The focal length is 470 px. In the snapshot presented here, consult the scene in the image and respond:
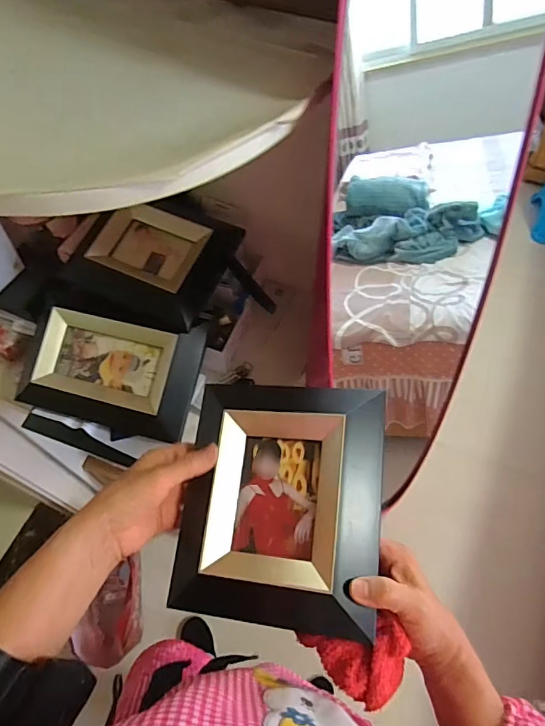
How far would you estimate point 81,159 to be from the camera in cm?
37.1

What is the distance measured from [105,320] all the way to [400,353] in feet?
3.120

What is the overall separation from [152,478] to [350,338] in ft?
3.602

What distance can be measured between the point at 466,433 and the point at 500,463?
7.15 inches

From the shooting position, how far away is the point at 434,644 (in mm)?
357

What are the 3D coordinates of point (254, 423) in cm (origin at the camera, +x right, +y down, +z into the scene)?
(-1.7, 5.6, 43.1)

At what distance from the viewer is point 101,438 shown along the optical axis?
650 mm

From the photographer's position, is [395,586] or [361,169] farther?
[361,169]

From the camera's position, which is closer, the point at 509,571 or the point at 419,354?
the point at 419,354

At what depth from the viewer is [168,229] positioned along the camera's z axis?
2.234 feet

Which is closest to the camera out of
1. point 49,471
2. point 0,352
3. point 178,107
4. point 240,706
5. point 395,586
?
point 240,706

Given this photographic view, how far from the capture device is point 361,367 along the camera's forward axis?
1.450 metres

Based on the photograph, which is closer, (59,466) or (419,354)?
(59,466)

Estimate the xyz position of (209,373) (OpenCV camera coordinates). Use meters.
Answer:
(-0.095, 0.016, 0.707)

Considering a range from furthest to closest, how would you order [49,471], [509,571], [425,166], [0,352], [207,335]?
[425,166]
[509,571]
[49,471]
[0,352]
[207,335]

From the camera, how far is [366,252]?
1.666m

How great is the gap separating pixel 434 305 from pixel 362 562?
1.123 m

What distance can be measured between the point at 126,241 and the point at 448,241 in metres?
1.256

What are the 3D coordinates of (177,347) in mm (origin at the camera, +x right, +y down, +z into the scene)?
(-127, -21, 627)

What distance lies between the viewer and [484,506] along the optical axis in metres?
1.808

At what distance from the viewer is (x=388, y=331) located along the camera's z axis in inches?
53.16

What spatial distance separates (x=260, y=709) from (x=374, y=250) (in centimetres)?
153.6

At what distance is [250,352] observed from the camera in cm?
76.4
